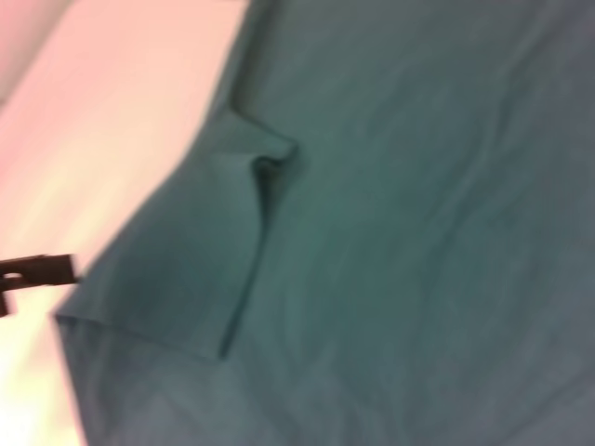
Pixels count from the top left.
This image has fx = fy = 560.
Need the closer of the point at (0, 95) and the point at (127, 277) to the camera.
the point at (127, 277)
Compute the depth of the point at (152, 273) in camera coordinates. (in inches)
16.7 inches
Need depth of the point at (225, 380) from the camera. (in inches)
14.3 inches
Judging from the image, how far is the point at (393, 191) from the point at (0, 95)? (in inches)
22.5 inches
